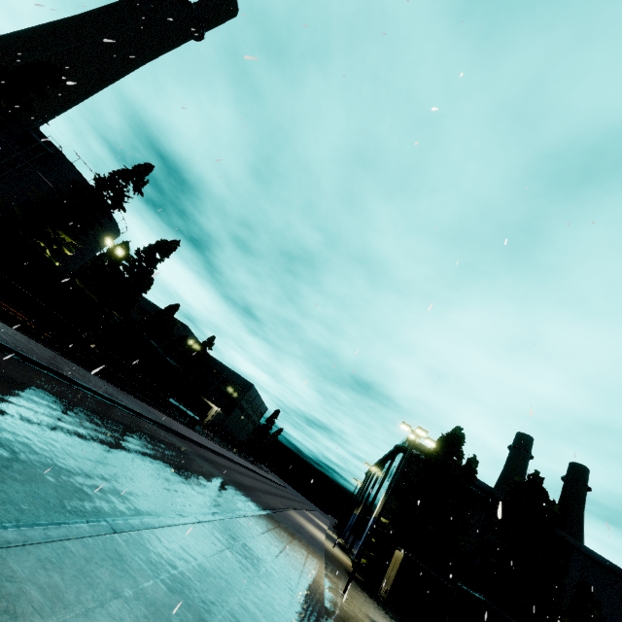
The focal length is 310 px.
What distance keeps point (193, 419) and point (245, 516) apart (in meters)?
32.9

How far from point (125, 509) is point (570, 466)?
60.5 metres

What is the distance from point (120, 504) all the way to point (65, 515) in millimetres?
2360

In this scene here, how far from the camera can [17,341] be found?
53.0 feet

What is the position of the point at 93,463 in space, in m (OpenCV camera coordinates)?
(-6.72, 4.70, 9.62)

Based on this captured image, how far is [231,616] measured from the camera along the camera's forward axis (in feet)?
21.4

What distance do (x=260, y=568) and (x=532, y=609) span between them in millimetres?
20135

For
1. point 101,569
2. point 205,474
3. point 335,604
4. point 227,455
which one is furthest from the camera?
point 227,455

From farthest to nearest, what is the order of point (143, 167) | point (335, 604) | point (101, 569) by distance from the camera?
point (143, 167) > point (335, 604) > point (101, 569)

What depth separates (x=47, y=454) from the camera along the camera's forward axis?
8.01 metres

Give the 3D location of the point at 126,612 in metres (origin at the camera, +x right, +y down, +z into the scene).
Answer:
(-2.71, 4.45, 4.58)

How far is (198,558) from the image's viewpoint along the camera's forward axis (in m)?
7.96

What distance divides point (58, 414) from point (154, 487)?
4.40 m

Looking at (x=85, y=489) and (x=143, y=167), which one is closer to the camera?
(x=85, y=489)

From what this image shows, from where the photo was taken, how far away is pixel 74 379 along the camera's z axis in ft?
57.6

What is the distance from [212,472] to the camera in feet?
79.9

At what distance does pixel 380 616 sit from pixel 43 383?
22658mm

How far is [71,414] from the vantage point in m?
12.5

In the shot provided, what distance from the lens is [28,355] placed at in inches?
593

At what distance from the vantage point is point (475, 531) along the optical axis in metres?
36.5

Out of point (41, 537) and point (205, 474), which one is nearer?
point (41, 537)

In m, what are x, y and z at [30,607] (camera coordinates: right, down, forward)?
(-3.26, 3.45, 3.61)

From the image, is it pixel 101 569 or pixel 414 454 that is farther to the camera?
pixel 414 454
